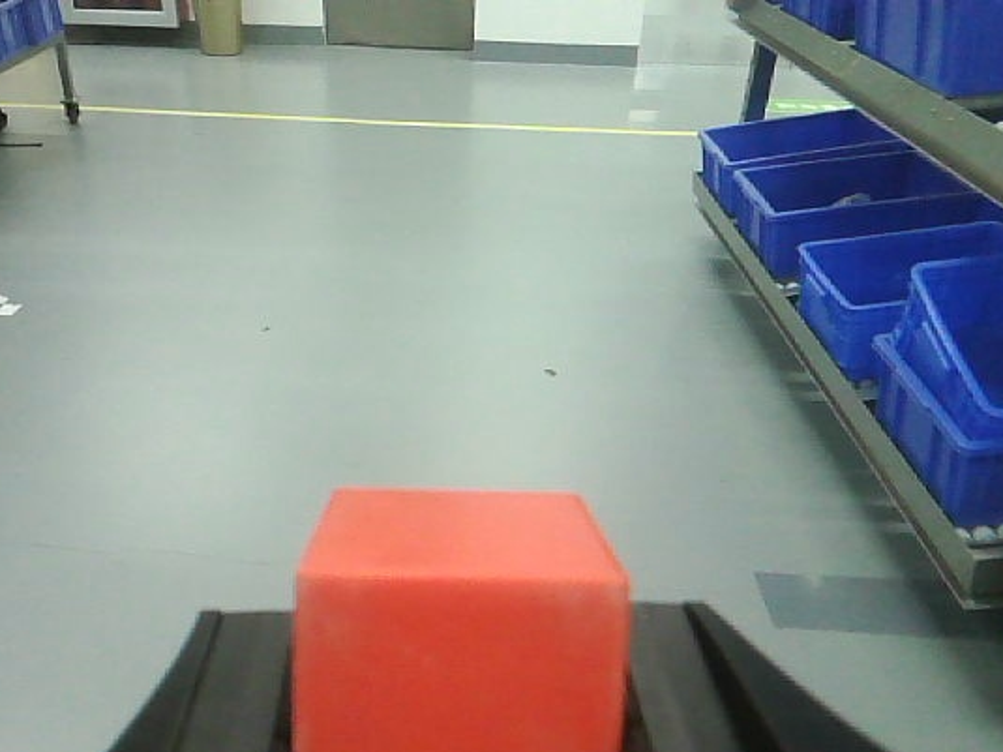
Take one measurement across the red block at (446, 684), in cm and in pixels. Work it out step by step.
Real span ≈ 3.4 cm
Opposite edges: (295, 681), (623, 688)
Span in pixels = √((623 − 295)² + (688 − 681)²) = 328 px
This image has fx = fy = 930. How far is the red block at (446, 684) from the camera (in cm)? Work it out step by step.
Distance from the camera = focal length × real span ÷ span in pixels = 930 × 3.4 ÷ 328 = 9.6 cm
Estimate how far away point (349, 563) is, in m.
0.093
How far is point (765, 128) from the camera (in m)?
2.564
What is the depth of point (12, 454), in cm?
181.6
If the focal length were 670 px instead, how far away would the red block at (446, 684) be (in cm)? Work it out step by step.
Distance from the camera = focal length × real span ÷ span in pixels = 670 × 3.4 ÷ 328 = 6.9 cm
